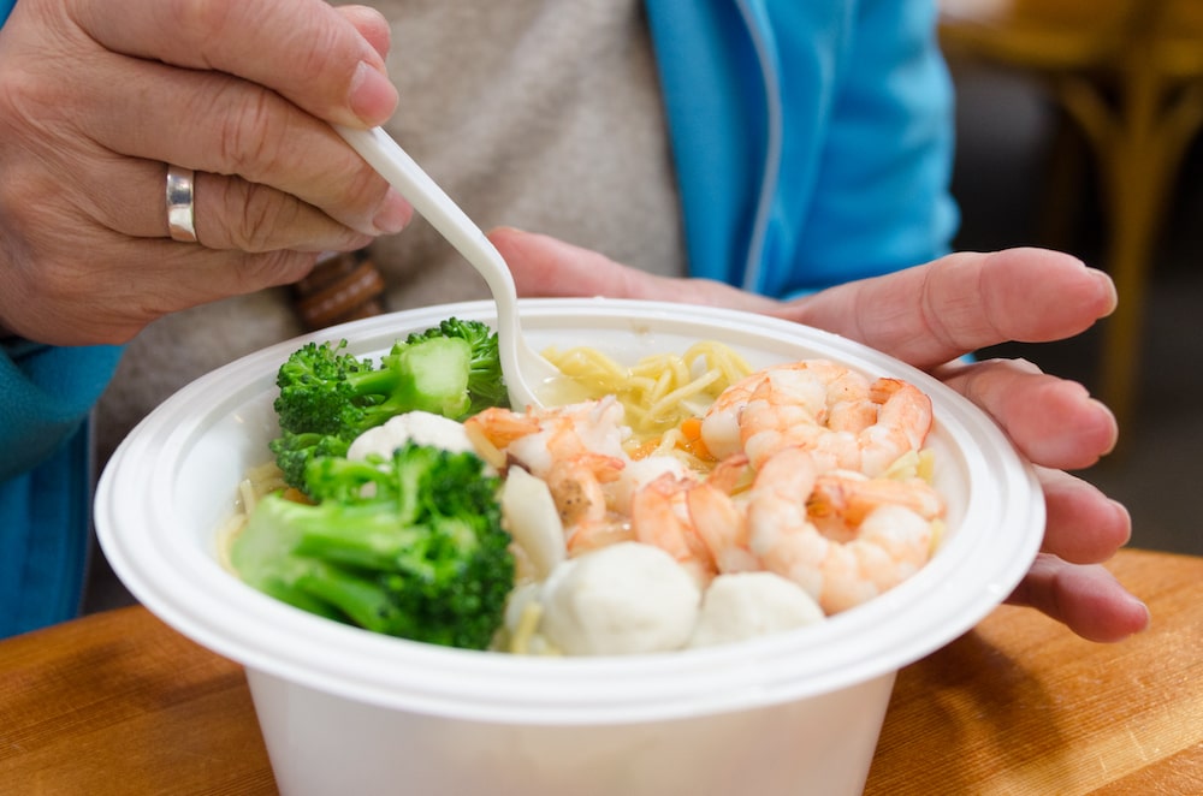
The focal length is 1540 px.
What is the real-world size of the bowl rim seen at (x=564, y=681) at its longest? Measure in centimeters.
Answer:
17.2 centimeters end to end.
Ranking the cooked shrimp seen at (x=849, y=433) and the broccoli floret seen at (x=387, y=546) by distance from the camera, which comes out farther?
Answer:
Farther: the cooked shrimp
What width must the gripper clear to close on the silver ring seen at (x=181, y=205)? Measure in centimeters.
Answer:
My estimate is 0.6 centimeters.
